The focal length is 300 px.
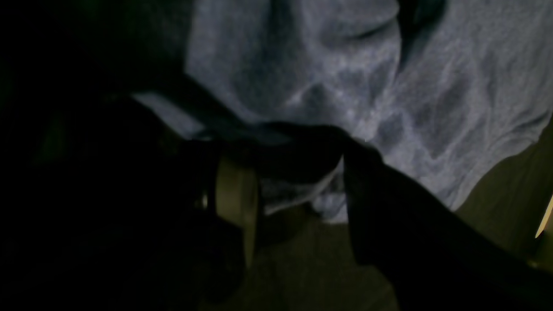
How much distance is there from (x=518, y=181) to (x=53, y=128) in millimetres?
470

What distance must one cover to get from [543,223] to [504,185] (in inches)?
16.82

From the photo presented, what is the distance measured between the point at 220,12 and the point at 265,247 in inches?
3.93

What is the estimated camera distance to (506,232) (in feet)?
1.435

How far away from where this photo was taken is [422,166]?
171mm

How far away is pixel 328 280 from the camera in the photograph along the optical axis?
0.187 meters

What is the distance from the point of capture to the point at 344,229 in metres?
0.173

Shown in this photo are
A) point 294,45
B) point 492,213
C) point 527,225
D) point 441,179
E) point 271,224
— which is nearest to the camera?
point 294,45

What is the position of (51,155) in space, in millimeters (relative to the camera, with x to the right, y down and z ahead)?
(-62, 0, 86)

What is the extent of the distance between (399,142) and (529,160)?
0.336 meters

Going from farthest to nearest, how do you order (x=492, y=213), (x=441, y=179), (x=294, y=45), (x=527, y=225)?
(x=527, y=225) > (x=492, y=213) > (x=441, y=179) > (x=294, y=45)

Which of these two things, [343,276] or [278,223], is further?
[343,276]

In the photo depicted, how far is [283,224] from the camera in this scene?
0.457 feet

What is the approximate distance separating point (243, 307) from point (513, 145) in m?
0.274

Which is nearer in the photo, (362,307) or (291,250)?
(291,250)

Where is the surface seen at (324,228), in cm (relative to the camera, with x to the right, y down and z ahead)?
(2.7, 4.1, 16.3)

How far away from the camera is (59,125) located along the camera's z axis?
0.090 m

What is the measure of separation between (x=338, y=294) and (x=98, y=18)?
0.659 ft

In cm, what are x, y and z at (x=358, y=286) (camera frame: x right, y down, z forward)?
(6.1, 9.7, 21.4)

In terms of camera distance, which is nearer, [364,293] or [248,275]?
[248,275]

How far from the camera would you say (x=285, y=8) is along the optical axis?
0.290 feet

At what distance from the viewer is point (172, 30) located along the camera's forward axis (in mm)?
86

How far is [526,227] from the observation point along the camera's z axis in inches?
20.22
